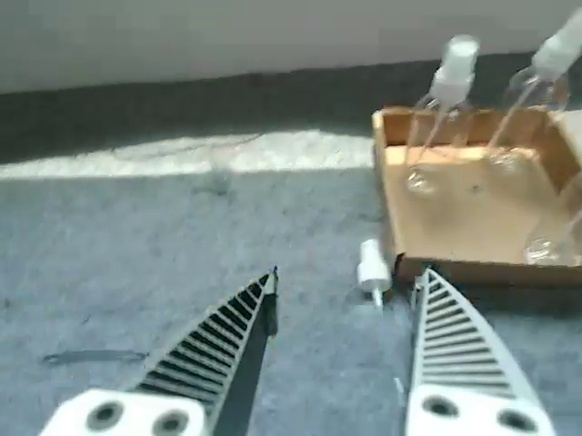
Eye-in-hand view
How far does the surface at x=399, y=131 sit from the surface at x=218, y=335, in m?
I get 0.32m.
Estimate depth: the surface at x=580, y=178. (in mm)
314mm.
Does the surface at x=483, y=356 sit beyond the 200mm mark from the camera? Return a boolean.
false
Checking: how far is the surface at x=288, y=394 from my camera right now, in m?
I'd estimate 0.27m.
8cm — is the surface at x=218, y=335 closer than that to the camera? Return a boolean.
false
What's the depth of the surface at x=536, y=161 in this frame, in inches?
The depth is 14in.
